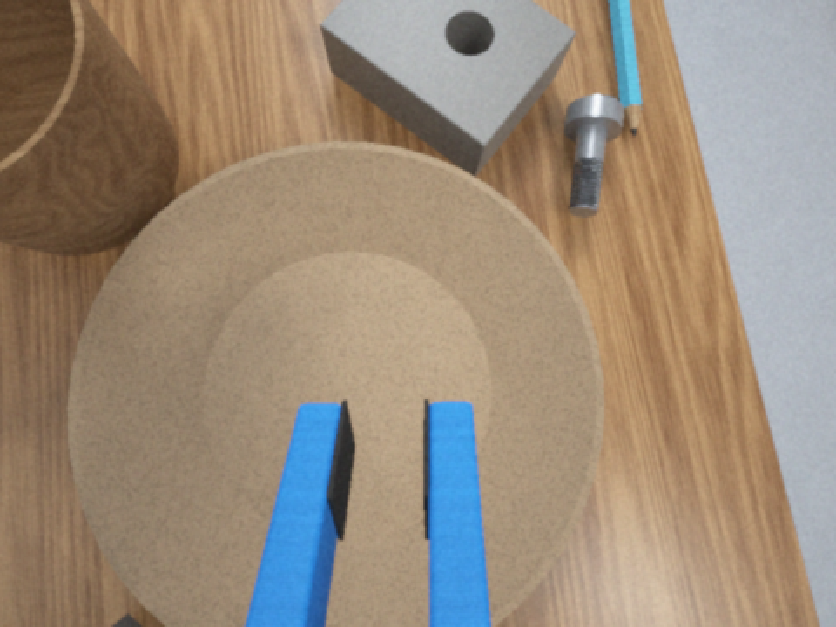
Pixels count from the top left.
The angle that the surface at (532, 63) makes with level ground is 0 degrees.
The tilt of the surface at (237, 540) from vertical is 56 degrees.
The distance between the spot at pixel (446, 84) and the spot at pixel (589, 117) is 5.8 cm.
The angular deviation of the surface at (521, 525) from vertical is 56 degrees.
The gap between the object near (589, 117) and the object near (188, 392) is 2.4 cm.
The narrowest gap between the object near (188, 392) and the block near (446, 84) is 1.1 cm.
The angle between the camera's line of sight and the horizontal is 81 degrees.
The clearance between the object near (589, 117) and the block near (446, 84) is 1.3 cm.
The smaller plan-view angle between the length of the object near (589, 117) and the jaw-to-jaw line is 81 degrees.
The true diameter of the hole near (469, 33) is 1.9 cm.
